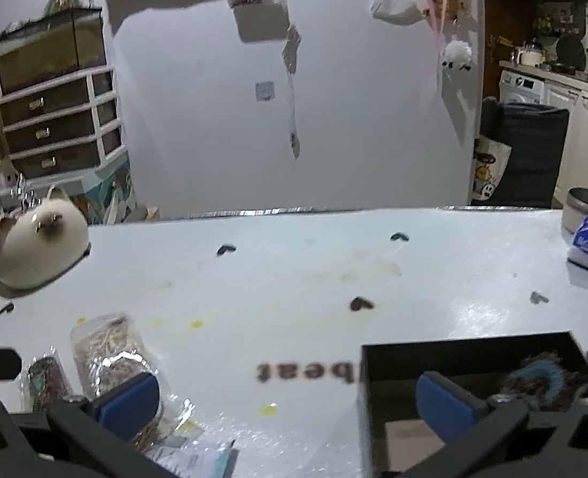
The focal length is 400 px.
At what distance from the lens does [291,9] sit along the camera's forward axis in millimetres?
1027

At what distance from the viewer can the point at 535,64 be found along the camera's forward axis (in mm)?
2358

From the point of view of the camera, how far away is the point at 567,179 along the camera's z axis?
6.818 feet

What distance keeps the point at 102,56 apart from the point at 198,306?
39.06 inches

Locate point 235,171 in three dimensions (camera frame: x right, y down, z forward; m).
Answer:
(-0.190, -0.221, 1.275)

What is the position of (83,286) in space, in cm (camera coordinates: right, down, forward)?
(-30.6, 6.4, 52.1)

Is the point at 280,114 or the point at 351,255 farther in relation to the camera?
the point at 280,114

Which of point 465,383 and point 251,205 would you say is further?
point 251,205

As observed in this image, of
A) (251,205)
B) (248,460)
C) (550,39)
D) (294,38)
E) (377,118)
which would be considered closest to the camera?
(248,460)

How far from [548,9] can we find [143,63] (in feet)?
10.417

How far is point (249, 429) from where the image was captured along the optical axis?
1.027 ft

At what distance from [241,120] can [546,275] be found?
98.0 cm

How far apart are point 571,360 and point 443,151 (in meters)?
1.049

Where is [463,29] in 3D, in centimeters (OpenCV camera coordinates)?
(50.8, -64.5, 101.3)

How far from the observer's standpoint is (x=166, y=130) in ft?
3.984

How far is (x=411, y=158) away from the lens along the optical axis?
4.048ft

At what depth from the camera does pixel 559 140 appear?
121.6cm

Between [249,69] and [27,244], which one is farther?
[249,69]

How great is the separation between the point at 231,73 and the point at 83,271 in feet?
2.643

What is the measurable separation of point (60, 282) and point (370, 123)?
97.8 centimetres

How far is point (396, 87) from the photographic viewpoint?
3.702 feet

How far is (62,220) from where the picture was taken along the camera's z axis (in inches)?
21.63

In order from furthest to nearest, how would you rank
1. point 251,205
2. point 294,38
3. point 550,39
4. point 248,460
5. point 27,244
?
point 550,39
point 251,205
point 294,38
point 27,244
point 248,460
